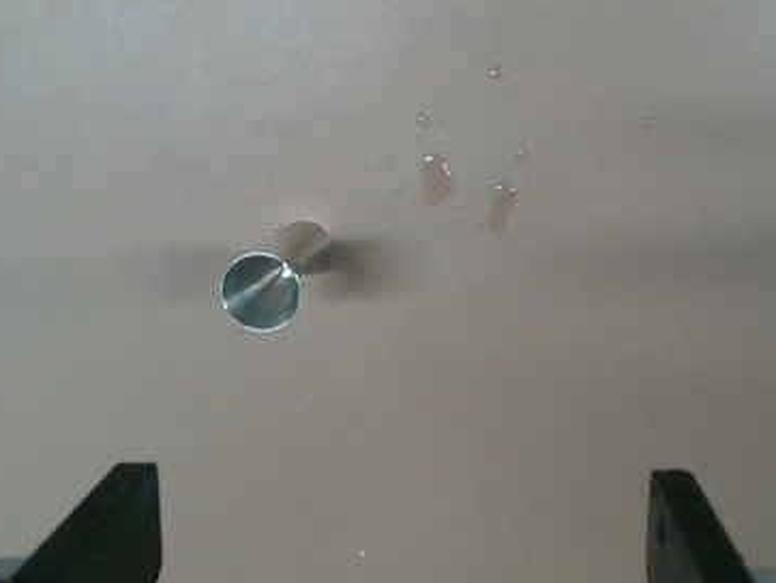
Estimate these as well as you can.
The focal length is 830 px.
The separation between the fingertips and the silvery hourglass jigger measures 35.4 cm.
